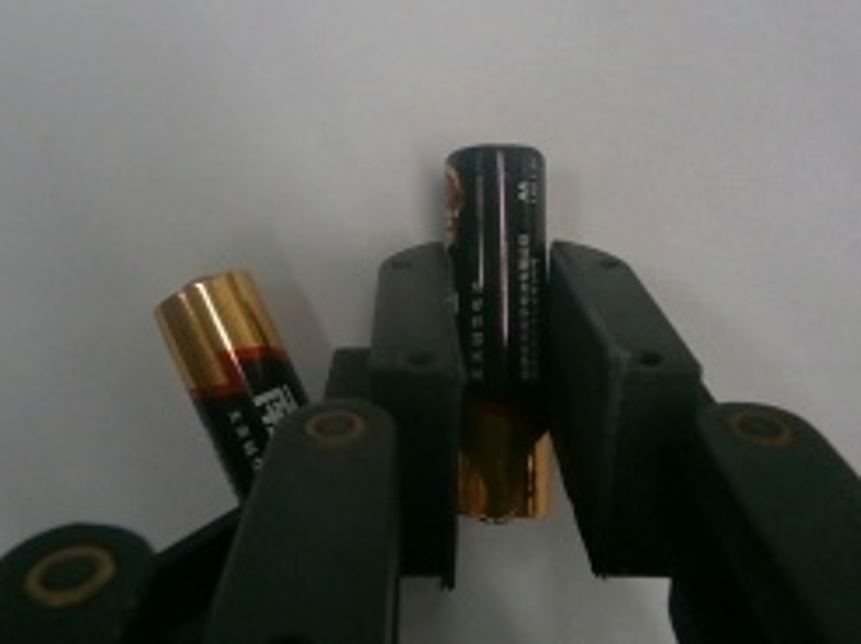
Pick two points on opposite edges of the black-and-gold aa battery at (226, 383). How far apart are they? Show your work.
True span ≈ 1.3 cm
Edges: (192, 400), (284, 357)
Apparent span = √((284 - 192)² + (400 - 357)²) = 102 px
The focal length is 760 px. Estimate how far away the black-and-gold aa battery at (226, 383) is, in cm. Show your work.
Distance = focal length × true span / apparent span = 760 × 1.3 / 102 = 9.7 cm
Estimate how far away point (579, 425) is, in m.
0.082
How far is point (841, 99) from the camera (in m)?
0.117
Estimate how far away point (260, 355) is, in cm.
10.0
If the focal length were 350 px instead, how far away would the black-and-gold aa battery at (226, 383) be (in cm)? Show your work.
Distance = focal length × true span / apparent span = 350 × 1.3 / 102 = 4.5 cm
